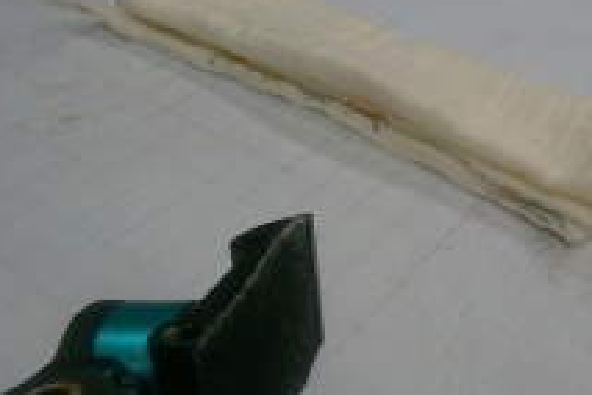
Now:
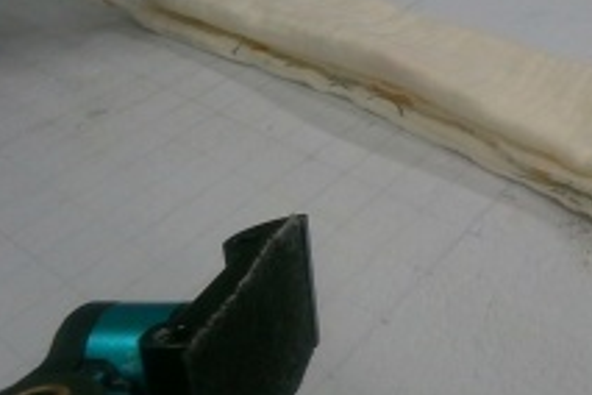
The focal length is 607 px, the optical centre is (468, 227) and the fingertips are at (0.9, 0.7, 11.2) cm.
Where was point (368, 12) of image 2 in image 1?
[345, 29]
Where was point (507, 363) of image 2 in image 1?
[476, 370]
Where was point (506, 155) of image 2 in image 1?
[477, 172]
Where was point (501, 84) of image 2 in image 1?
[474, 104]
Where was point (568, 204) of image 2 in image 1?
[535, 221]
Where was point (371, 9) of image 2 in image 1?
[348, 26]
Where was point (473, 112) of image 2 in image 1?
[447, 130]
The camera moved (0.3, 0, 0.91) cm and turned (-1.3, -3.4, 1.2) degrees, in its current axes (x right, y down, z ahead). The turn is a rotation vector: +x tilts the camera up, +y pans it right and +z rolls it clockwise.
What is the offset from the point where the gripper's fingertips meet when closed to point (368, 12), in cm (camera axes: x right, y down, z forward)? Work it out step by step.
In image 1: (345, 29)
Lens distortion: small
With the camera's turn undone = (345, 29) rotated by (1.3, 3.4, -1.2) degrees = (377, 18)
Shift in x = 377 - 368 = 9 px, too small to triangulate
Estimated depth ≈ 30.5 cm
Right of the camera = (x - centre x) * depth / focal length = (368 - 468) * 30.5 / 607 = -5.0 cm
Down from the camera = (y - centre y) * depth / focal length = (12 - 227) * 30.5 / 607 = -10.8 cm
From the fingertips = (right, down, depth) - fingertips = (-5.0, -10.8, 30.5) - (0.9, 0.7, 11.2) = (-5.9, -11.5, 19.3) cm
Between the fingers? no
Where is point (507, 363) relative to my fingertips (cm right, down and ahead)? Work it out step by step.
In image 1: (476, 370)
Lens distortion: small
With the camera's turn undone = (476, 370) rotated by (1.3, 3.4, -1.2) degrees = (515, 355)
Shift in x = 515 - 507 = 8 px, too small to triangulate
Estimated depth ≈ 17.8 cm
Right of the camera = (x - centre x) * depth / focal length = (507 - 468) * 17.8 / 607 = 1.1 cm
Down from the camera = (y - centre y) * depth / focal length = (363 - 227) * 17.8 / 607 = 4.0 cm
From the fingertips = (right, down, depth) - fingertips = (1.1, 4.0, 17.8) - (0.9, 0.7, 11.2) = (0.2, 3.3, 6.6) cm
Between the fingers? no
